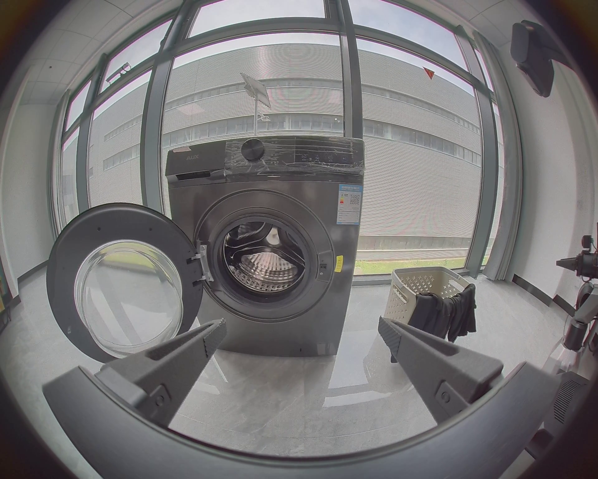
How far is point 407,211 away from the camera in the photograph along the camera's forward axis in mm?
1082

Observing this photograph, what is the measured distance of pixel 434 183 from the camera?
1.008 m

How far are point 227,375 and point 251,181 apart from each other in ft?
2.409

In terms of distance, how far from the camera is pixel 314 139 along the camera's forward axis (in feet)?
1.223

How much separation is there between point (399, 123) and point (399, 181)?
427mm

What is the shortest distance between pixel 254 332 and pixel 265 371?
189 millimetres

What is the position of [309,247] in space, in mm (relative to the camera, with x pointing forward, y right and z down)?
(462, 31, 23)

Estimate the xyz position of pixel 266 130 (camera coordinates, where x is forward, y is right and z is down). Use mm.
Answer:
(923, -212, -711)

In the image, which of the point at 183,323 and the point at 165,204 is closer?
the point at 183,323

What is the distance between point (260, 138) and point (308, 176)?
16.0 centimetres

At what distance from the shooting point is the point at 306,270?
483 mm

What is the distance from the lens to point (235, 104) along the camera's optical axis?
859mm

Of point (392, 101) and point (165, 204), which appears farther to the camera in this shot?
point (165, 204)

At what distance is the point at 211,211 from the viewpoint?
1.398 ft

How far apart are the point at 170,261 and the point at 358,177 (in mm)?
550

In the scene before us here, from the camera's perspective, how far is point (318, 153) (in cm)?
37.7

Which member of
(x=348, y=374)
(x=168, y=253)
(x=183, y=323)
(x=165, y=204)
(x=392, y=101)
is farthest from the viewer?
(x=165, y=204)

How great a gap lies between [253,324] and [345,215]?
19.40 inches

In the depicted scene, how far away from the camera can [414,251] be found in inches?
46.73

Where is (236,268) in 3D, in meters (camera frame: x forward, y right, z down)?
(0.556, -0.224, 0.105)

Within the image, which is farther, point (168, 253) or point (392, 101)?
point (392, 101)

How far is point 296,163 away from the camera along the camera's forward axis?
1.245 ft

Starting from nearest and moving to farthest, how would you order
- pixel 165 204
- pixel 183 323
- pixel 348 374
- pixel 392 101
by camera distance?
pixel 183 323 < pixel 348 374 < pixel 392 101 < pixel 165 204
